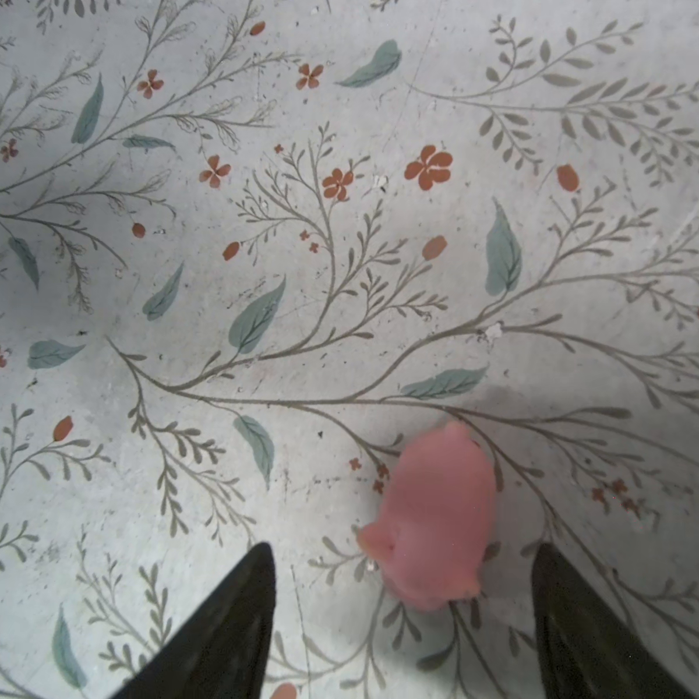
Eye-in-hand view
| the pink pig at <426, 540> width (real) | 0.029 metres |
